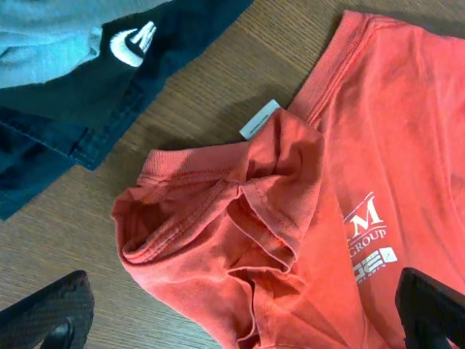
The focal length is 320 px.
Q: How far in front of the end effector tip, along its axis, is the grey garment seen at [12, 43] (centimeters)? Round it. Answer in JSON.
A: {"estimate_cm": 5}
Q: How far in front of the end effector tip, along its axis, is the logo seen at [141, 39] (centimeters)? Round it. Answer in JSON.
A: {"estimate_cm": 9}
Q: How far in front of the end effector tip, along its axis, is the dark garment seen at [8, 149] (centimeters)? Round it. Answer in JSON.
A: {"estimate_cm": 7}
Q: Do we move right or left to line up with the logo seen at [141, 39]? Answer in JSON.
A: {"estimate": "left"}
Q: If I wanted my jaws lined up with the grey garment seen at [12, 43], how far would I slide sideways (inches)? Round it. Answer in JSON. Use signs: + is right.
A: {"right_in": -3}
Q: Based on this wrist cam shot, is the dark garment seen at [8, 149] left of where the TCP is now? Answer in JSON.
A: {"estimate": true}
